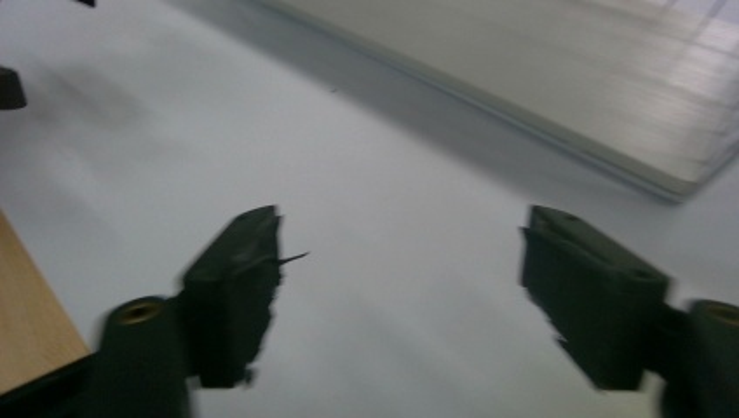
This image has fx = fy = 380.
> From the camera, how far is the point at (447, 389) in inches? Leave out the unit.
6.1
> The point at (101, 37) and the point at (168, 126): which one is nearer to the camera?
point at (168, 126)
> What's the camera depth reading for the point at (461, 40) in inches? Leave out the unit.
10.1
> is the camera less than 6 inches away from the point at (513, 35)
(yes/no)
No.
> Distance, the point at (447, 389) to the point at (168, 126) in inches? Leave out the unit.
9.2
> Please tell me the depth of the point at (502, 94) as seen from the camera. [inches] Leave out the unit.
8.9
